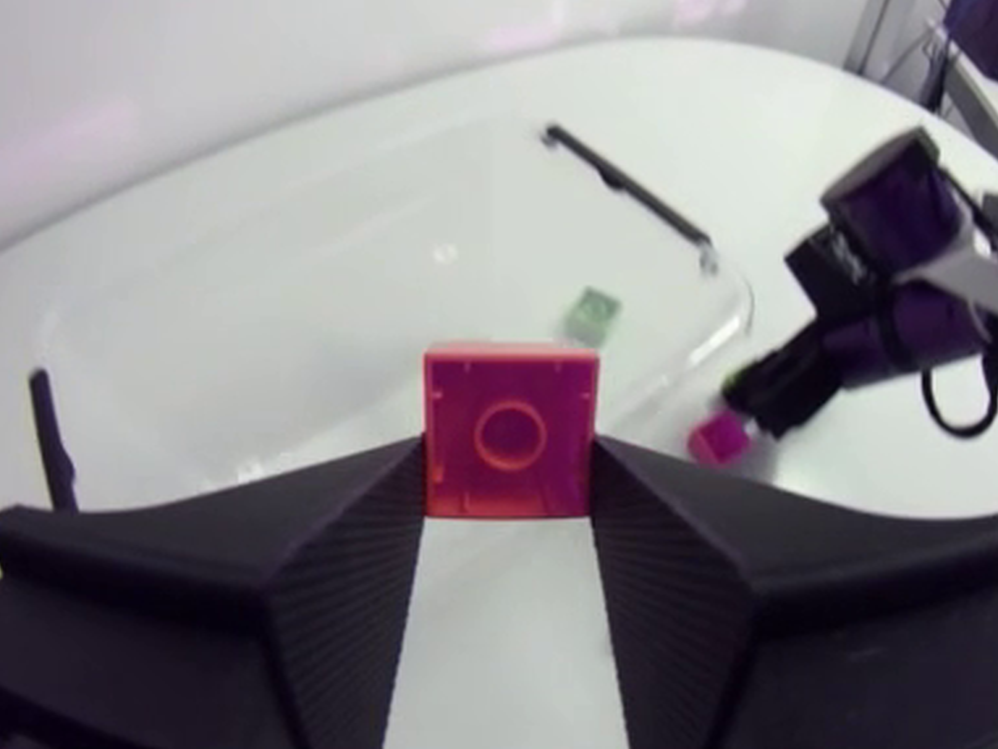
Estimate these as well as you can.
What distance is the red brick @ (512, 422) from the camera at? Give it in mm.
103 millimetres
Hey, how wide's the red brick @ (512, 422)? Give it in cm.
3.0 centimetres
